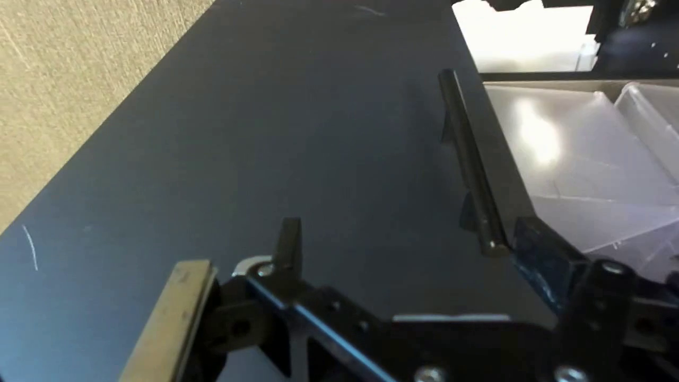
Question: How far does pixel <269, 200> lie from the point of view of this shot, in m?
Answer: 0.243 m.

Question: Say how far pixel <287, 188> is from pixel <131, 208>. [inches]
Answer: 3.9 in.

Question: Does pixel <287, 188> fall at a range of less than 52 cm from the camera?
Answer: Yes.

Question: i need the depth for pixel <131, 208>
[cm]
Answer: 24.5 cm.

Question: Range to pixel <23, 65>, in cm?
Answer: 101.3 cm.

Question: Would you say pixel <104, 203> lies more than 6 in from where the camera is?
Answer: Yes.

